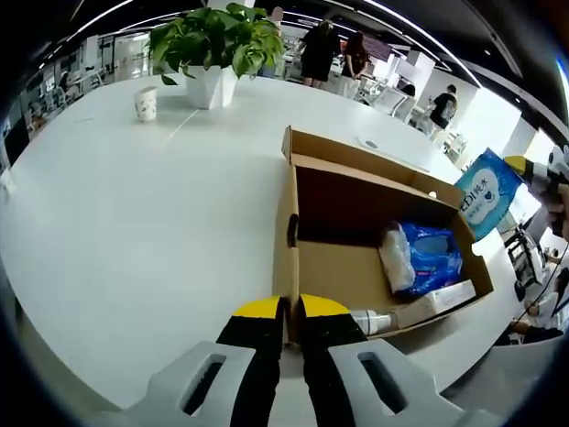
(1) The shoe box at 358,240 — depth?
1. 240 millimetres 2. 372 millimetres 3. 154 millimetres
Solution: 1.
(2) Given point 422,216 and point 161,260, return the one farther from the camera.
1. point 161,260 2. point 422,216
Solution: 2.
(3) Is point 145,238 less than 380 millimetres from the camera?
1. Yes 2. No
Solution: 1.
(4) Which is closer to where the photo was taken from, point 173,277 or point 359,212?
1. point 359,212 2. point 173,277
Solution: 2.
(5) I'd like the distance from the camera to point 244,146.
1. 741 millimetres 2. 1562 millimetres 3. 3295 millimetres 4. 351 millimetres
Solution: 4.
